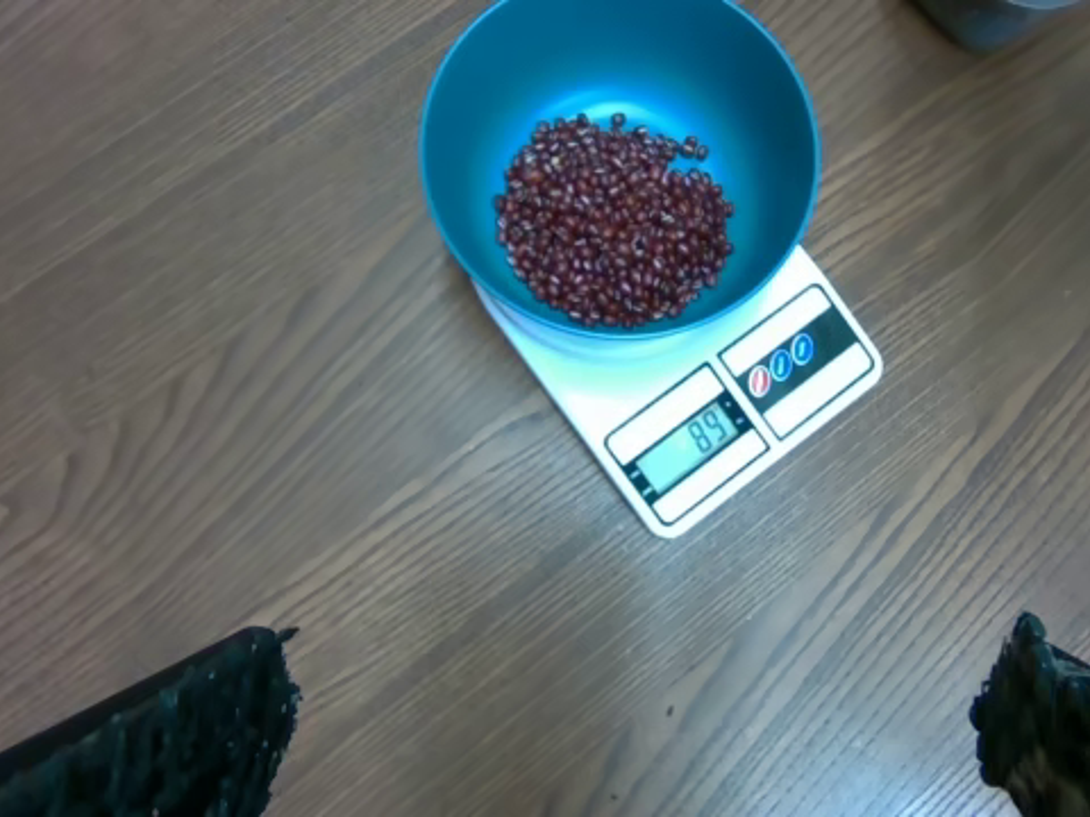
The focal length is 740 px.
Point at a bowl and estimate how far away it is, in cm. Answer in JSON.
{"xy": [677, 64], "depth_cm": 35.8}
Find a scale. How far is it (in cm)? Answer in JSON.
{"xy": [691, 405], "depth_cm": 37.5}
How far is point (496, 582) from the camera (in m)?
0.37
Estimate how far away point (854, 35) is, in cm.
43.9
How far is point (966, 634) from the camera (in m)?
0.39
